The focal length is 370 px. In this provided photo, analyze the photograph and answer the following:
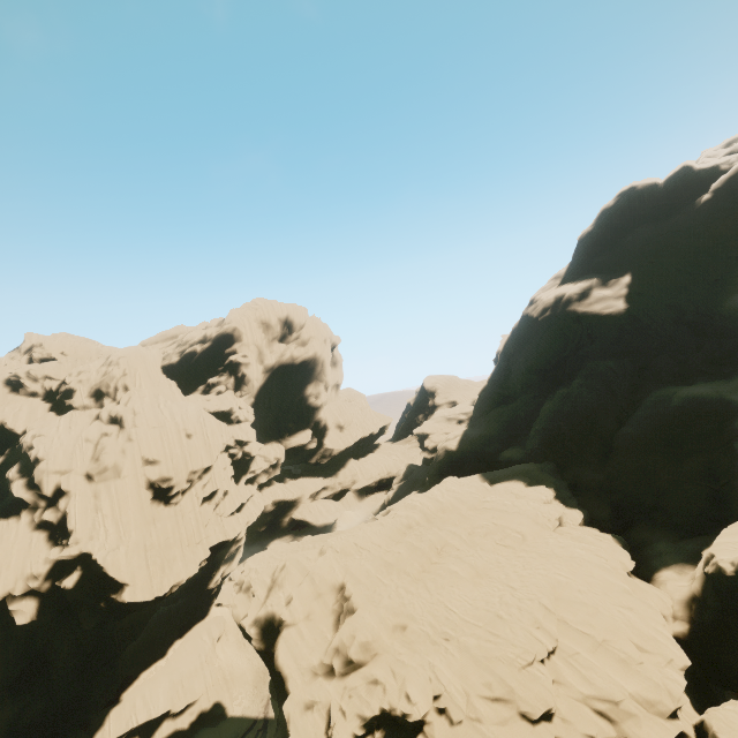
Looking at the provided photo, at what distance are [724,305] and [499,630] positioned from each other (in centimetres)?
3533

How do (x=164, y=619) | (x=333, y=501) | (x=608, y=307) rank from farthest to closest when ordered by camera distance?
(x=333, y=501) > (x=164, y=619) > (x=608, y=307)

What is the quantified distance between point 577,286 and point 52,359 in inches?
3298

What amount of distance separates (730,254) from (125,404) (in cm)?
7305

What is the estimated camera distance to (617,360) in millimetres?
38469

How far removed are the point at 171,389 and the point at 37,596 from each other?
3091cm

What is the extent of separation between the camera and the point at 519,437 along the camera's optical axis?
4428 cm

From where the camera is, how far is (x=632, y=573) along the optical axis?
996 inches

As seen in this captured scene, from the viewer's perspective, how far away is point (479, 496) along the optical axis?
3353 centimetres

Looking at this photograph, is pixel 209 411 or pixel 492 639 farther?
pixel 209 411

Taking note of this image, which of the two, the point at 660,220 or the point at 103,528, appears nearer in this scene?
the point at 103,528

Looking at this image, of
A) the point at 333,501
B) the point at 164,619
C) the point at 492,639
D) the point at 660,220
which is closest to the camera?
the point at 492,639

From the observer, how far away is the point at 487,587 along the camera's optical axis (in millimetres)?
23703

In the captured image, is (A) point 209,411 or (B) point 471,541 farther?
(A) point 209,411

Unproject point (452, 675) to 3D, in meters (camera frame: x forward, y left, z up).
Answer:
(18.89, -4.28, -15.67)

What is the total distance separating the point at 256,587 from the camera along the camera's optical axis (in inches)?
1298

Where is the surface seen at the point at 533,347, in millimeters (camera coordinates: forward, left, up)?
(44969, -20025, 2600)

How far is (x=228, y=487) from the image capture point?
5572 centimetres

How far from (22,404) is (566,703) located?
70510 millimetres

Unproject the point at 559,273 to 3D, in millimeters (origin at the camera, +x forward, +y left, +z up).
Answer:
(49000, -25342, 12633)

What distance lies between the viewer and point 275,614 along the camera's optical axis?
2812 cm

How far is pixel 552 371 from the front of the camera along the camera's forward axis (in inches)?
1688

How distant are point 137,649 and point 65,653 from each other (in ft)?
37.8
